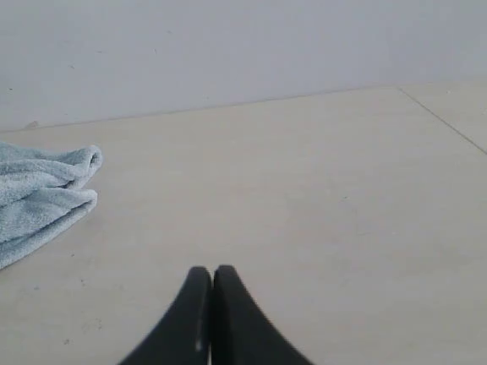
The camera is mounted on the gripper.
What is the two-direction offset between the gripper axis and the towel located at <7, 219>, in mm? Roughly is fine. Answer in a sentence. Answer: The sideways and vertical offset from the gripper's axis to the towel located at <7, 219> is 217 millimeters to the left and 117 millimeters down.
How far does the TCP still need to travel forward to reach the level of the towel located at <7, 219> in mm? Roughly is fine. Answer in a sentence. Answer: The axial distance from the jaws to the towel located at <7, 219> is 307 millimeters.
